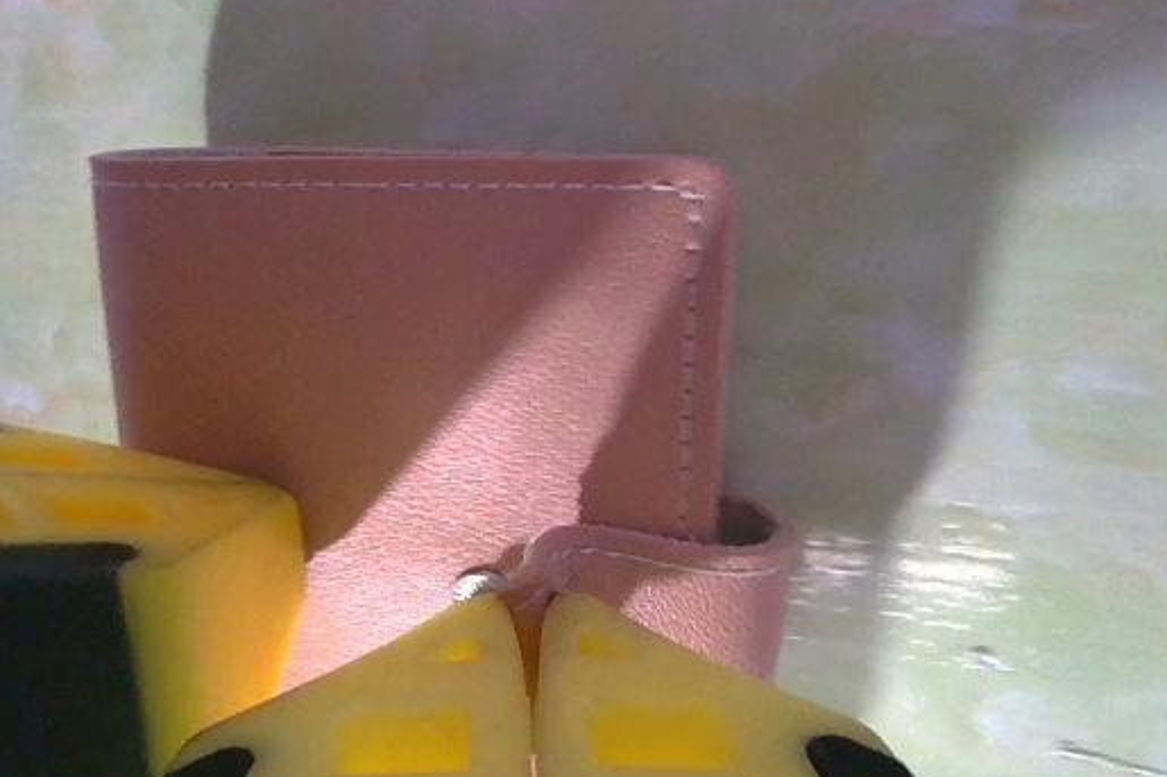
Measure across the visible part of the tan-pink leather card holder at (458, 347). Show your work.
Real size ≈ 7.3 cm
Edge pixels: (117, 420), (722, 406)
Size in pixels = √((722 − 117)² + (420 − 406)²) = 605 px
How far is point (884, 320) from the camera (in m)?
0.102
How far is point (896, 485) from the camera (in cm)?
10.5
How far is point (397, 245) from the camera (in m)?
0.095
